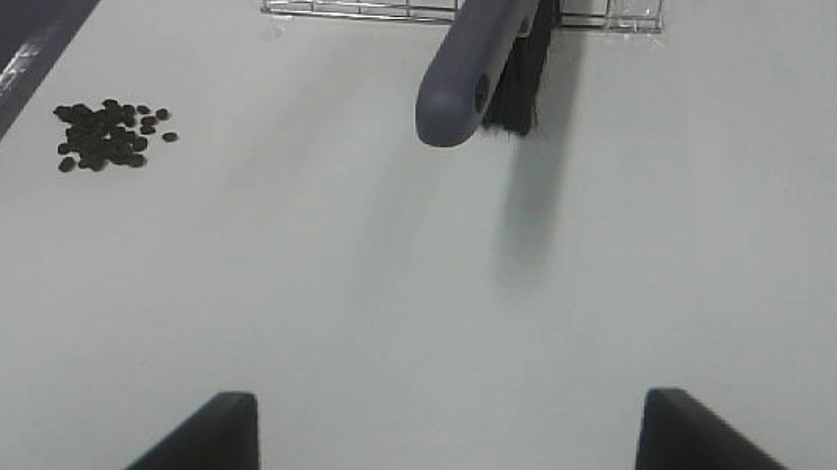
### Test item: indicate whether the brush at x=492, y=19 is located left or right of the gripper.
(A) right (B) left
A

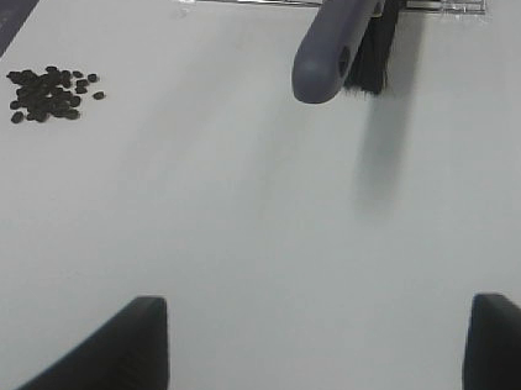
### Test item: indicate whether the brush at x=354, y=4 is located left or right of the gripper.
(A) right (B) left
A

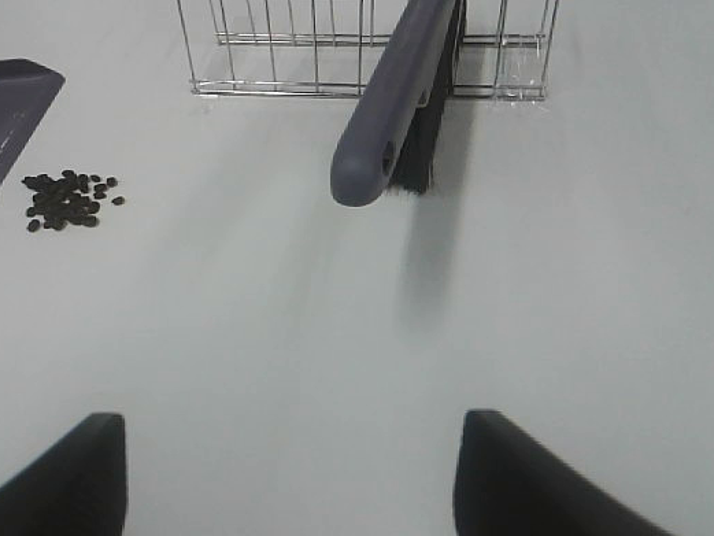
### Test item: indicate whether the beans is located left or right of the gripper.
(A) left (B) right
A

